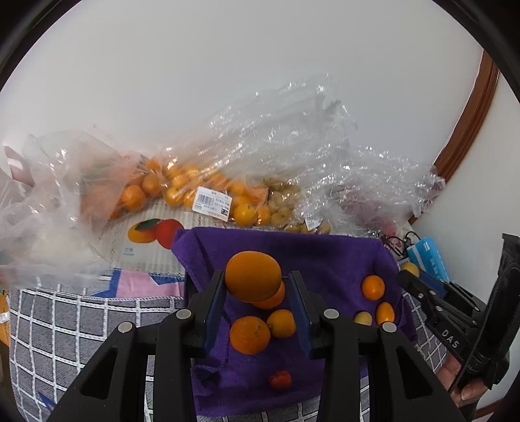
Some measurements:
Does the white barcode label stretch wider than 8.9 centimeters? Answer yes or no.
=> no
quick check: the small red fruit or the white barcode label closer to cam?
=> small red fruit
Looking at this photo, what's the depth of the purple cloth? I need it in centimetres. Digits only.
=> 28.8
